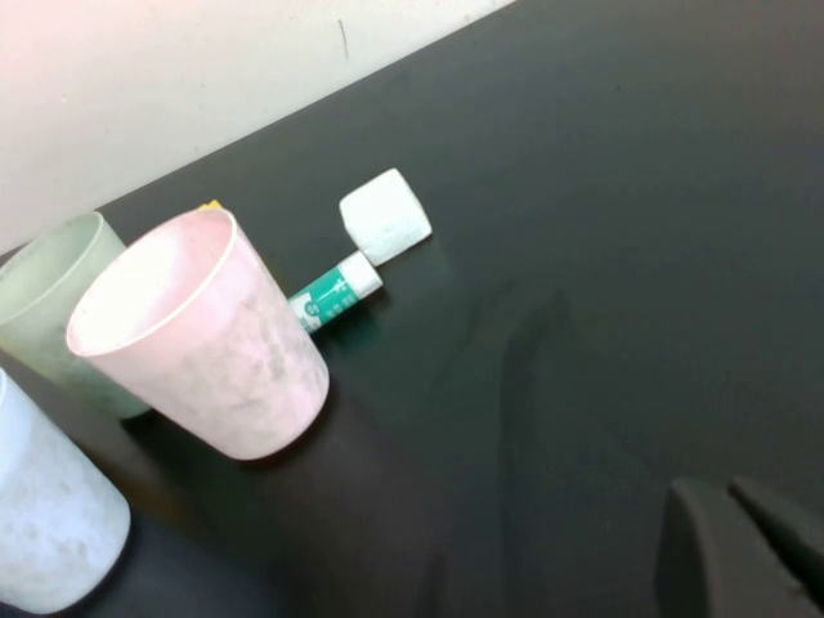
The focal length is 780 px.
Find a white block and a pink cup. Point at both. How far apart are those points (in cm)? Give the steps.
White block: pixel (384, 218), depth ≈ 33.7 cm
Pink cup: pixel (187, 321), depth ≈ 24.1 cm
Difference across the image ≈ 7.4 cm
Depth difference = 33.7 - 24.1 = 9.6 cm
Total distance = √(difference across the image² + depth difference²) = √(7.4² + 9.6²) = 12.1 cm
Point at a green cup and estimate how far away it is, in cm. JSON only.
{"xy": [84, 254], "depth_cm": 33.4}
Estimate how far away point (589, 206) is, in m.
0.300
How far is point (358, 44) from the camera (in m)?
0.543
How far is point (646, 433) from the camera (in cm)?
22.1
